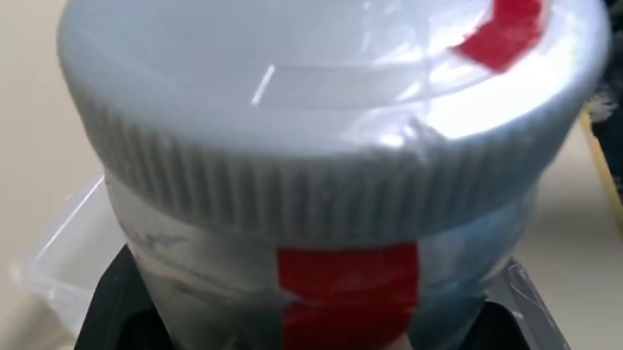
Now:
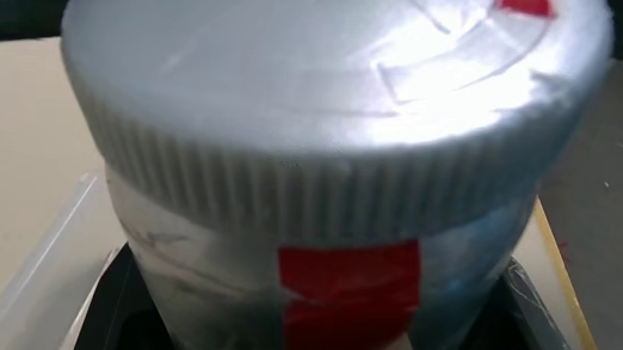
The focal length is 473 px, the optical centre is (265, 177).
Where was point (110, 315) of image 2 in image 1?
on the gripper
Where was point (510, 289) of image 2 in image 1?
on the gripper
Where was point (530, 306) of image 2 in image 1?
on the gripper
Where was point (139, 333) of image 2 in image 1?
on the gripper
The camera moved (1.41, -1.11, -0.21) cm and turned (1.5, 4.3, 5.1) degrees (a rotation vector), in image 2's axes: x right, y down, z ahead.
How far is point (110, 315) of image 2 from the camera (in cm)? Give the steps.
In image 1: it moves with the camera, so can't triangulate
Estimated depth ≈ 8.1 cm
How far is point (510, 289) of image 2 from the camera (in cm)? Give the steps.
In image 1: it moves with the camera, so can't triangulate
Estimated depth ≈ 7.8 cm
